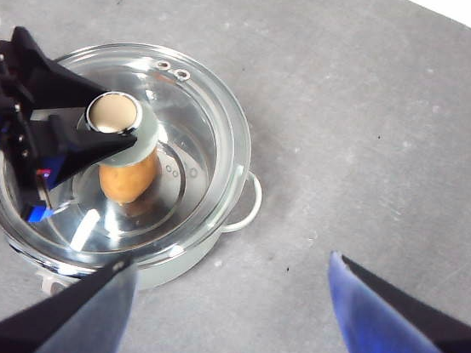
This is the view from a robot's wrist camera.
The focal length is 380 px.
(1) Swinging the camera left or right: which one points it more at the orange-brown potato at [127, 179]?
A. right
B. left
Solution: B
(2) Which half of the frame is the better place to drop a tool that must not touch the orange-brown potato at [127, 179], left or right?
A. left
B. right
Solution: B
